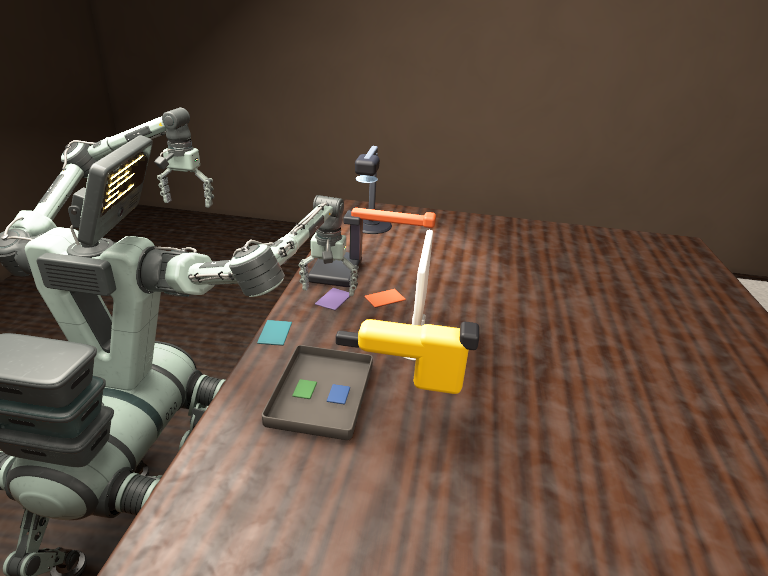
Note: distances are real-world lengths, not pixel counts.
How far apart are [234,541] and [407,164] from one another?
2988 millimetres

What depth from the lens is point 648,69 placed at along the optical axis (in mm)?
3004

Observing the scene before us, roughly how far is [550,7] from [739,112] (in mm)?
1277

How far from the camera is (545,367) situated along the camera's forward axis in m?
1.23

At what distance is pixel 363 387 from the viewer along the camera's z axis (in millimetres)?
1086

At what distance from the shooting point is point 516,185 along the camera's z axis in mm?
3454

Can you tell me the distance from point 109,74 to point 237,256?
3.31 m

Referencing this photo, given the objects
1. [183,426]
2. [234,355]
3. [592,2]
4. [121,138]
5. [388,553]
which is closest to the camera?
[388,553]

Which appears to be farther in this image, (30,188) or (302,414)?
(30,188)

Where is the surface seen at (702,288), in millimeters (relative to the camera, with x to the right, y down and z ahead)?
(995, 2, 1617)

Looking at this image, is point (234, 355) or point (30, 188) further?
point (30, 188)

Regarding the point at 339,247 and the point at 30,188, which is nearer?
the point at 339,247

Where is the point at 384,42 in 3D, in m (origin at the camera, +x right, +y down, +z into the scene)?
(0.003, -1.496, 3.155)

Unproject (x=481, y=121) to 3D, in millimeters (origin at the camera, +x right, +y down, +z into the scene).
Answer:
(619, -1058, 3290)

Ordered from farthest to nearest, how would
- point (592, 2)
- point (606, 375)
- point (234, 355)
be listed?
point (592, 2) > point (234, 355) > point (606, 375)

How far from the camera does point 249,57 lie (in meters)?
3.32

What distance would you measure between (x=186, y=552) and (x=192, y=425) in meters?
0.81

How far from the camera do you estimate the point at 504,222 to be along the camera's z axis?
78.81 inches

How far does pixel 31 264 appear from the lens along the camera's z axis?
123.2 cm

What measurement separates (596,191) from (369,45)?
1.72 meters

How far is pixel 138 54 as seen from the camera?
3425mm

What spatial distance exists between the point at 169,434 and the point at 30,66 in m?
2.35

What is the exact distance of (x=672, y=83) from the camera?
302.0cm
